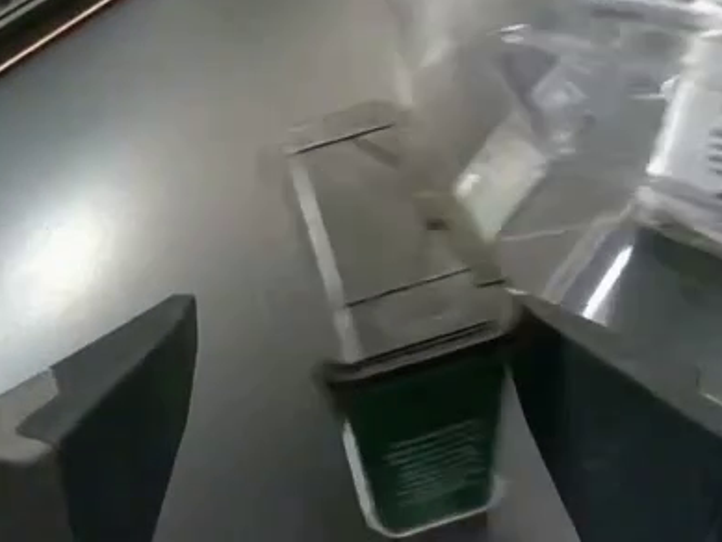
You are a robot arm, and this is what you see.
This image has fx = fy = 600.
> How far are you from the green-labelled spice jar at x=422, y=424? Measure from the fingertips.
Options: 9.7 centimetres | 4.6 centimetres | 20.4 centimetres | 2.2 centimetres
2.2 centimetres
